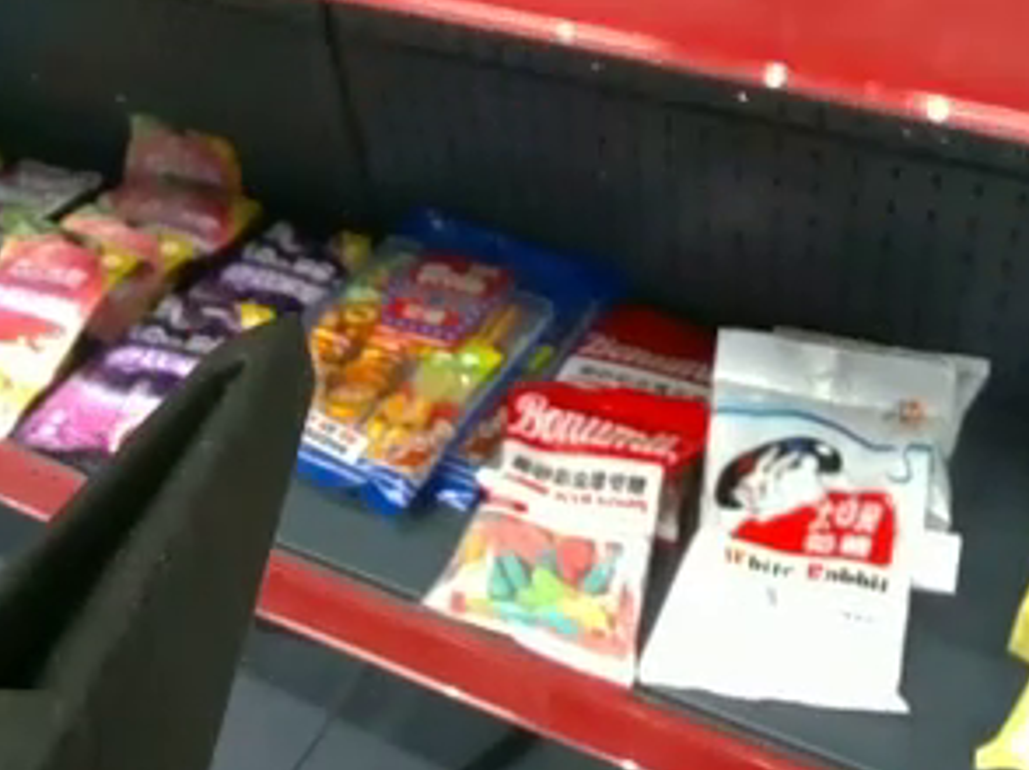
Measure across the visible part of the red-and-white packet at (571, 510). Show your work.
True span ≈ 16.3 cm
Endpoints: (527, 644), (612, 388)
Apparent span = √((612 - 527)² + (644 - 388)²) = 270 px
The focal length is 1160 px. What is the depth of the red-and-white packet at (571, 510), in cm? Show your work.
Depth = focal length · true span / apparent span = 1160 · 16.3 / 270 = 70.0 cm
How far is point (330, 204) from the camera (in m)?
0.913
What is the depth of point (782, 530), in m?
0.631
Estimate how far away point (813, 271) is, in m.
0.759
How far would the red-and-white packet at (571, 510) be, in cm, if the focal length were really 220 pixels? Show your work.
Depth = focal length · true span / apparent span = 220 · 16.3 / 270 = 13.3 cm
